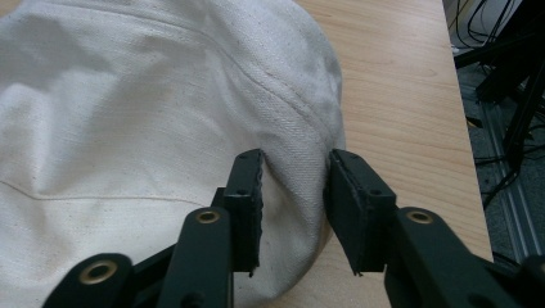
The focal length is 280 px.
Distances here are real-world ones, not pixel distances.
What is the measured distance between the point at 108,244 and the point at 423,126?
24.0 cm

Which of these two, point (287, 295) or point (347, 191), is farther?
point (287, 295)

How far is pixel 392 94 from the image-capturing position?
0.821 feet

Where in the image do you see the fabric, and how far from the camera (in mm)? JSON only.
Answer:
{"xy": [296, 159], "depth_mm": 93}

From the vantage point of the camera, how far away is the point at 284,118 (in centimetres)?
9.1

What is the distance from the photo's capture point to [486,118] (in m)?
1.15

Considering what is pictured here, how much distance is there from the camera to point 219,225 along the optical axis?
0.214ft

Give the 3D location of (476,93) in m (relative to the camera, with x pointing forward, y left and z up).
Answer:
(1.221, -0.900, 0.268)

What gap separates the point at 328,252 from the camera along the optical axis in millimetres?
166

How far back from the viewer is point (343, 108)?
23.4 centimetres

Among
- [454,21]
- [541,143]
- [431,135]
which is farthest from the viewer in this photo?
[454,21]

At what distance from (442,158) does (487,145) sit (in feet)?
3.62

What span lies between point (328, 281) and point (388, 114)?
14.6 centimetres

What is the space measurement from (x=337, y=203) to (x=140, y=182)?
0.13 metres

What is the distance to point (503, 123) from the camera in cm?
113.0

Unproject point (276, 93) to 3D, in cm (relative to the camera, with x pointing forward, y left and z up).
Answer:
(9.0, -0.2, 2.0)

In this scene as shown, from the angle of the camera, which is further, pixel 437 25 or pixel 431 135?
pixel 437 25

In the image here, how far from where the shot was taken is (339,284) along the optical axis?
0.16 meters
